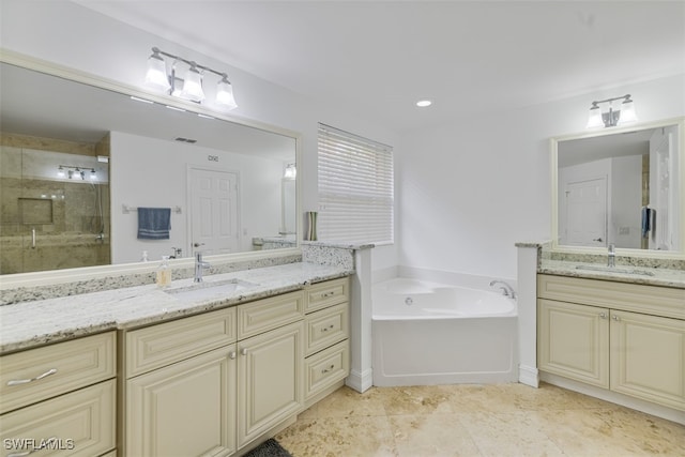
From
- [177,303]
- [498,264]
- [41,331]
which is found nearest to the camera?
[41,331]

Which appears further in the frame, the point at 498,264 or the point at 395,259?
the point at 395,259

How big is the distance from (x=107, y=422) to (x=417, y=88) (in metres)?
2.76

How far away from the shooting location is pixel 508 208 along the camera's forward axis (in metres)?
3.02

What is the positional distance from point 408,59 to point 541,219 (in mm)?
1918

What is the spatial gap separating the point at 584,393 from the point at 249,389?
2.30 metres

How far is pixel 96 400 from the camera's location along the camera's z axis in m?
1.12

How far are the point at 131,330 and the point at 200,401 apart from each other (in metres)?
0.48

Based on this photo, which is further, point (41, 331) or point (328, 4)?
point (328, 4)

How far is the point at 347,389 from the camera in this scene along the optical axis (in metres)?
2.27

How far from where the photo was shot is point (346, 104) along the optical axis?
113 inches

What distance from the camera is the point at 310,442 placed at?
1726 millimetres

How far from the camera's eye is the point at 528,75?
2.29 m

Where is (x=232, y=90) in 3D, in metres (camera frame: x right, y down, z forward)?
(-0.76, -0.95, 2.12)

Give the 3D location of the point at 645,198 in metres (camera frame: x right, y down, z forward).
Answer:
(2.34, -0.23, 2.36)

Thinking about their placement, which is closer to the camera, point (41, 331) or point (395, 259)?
point (41, 331)

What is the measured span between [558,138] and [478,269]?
1.40m

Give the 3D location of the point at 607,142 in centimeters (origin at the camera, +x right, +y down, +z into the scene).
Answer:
(216, -70, 250)

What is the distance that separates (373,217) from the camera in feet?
11.5

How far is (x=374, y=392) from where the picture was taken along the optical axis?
223cm

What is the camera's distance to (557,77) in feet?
7.58

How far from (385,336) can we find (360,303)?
36cm

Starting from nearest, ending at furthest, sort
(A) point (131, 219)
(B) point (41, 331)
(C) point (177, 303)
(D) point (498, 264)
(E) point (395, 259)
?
(B) point (41, 331), (C) point (177, 303), (A) point (131, 219), (D) point (498, 264), (E) point (395, 259)
